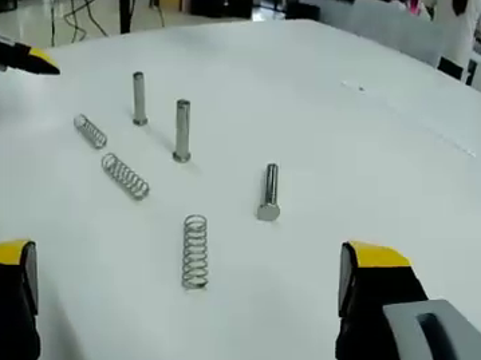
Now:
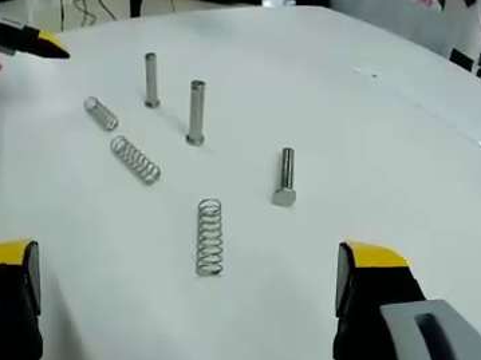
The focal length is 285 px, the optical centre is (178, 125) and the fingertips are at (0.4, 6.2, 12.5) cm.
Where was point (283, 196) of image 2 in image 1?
[267, 211]
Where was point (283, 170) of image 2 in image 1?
[267, 186]
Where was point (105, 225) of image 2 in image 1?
[96, 239]
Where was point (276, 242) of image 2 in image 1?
[261, 257]
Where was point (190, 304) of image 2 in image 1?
[178, 317]
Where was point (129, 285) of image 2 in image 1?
[120, 298]
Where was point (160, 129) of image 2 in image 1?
[147, 146]
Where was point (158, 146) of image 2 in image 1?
[146, 163]
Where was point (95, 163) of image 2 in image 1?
[86, 180]
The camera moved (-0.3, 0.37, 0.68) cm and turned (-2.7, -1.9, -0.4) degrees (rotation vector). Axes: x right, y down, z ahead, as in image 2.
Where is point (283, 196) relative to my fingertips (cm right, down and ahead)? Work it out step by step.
Same point in image 1: (267, 211)
Lens distortion: small
Corrected for the turn = (267, 211) rotated by (2.7, 1.9, 0.4) degrees = (276, 198)
Parallax in x = 276 - 283 = -7 px, too small to triangulate
Estimated depth: about 19.3 cm
Right of the camera: about 7.6 cm
Down from the camera: about 5.2 cm
From the fingertips = (right, down, depth) - fingertips = (7.6, 5.2, 19.3) - (0.4, 6.2, 12.5) = (7.2, -1.0, 6.8) cm
Between the fingers? no
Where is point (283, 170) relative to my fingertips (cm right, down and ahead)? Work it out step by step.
Same point in image 1: (267, 186)
Lens distortion: small
Corrected for the turn = (267, 186) rotated by (2.7, 1.9, 0.4) degrees = (276, 173)
Parallax in x = 276 - 283 = -7 px, too small to triangulate
Estimated depth: about 21.5 cm
Right of the camera: about 8.5 cm
Down from the camera: about 3.7 cm
From the fingertips = (right, down, depth) - fingertips = (8.5, 3.7, 21.5) - (0.4, 6.2, 12.5) = (8.1, -2.5, 9.0) cm
Between the fingers? no
